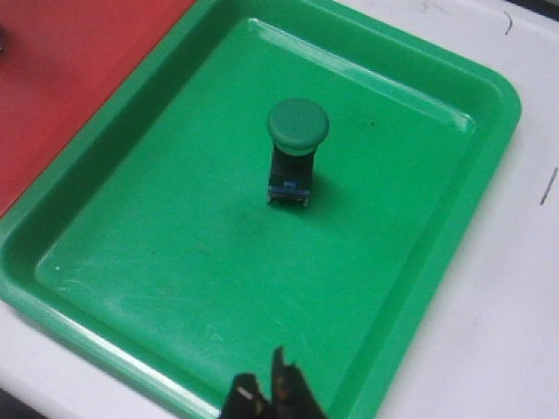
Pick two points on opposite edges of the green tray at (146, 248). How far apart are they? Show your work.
Physical span ≈ 25.7 cm
Opposite edges: (89, 123), (433, 291)
Span in the image = √((433 - 89)² + (291 - 123)²) = 383 px
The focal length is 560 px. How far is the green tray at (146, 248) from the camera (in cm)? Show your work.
Depth = focal length × physical span / span in the image = 560 × 25.7 / 383 = 37.6 cm
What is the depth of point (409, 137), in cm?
43.5
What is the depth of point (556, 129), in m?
0.44
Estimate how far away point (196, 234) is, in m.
0.39
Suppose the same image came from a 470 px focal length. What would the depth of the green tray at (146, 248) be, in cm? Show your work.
Depth = focal length × physical span / span in the image = 470 × 25.7 / 383 = 31.5 cm
